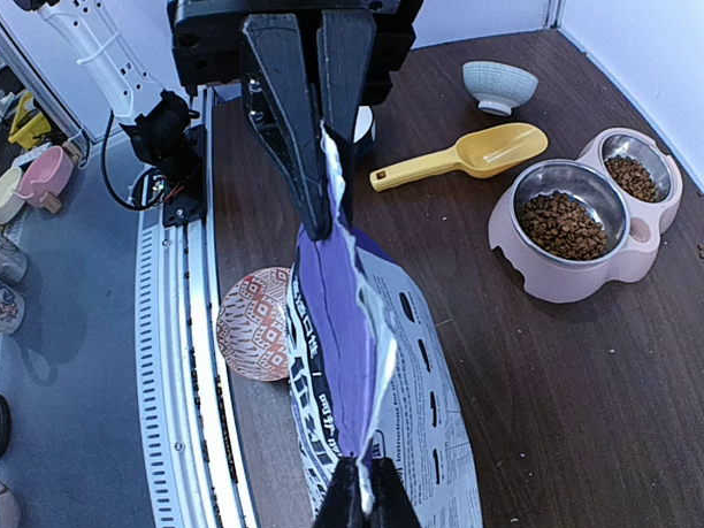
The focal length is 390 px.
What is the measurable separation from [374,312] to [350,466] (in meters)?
0.037

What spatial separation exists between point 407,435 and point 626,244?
35.2 cm

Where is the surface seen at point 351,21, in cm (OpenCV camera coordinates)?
(-0.1, -8.5, 11.9)

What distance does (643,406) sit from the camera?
31.8 cm

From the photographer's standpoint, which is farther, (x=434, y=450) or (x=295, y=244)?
(x=295, y=244)

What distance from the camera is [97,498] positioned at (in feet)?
1.156

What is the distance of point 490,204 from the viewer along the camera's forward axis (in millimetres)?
459

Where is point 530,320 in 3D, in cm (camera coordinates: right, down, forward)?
(19.2, 6.1, 38.7)

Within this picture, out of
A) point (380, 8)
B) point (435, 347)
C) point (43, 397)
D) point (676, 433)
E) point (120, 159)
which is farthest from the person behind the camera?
point (120, 159)

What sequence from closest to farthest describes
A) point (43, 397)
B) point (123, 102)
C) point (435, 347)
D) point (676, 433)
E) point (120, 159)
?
point (435, 347), point (676, 433), point (123, 102), point (43, 397), point (120, 159)

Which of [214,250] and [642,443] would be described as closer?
[642,443]

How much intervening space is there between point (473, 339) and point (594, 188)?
0.228 metres

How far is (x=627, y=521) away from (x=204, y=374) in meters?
0.494

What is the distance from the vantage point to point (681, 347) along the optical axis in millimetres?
335

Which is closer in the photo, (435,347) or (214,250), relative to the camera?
(435,347)

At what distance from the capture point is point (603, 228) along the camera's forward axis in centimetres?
38.2

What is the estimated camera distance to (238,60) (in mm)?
141

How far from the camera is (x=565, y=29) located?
631 mm

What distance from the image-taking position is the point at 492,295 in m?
0.407

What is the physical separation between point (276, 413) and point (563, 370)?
0.996 ft

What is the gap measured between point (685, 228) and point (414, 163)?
1.291 ft

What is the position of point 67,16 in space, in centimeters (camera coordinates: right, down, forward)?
(-29.8, -25.6, 27.3)

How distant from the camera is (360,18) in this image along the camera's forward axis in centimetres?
12.0
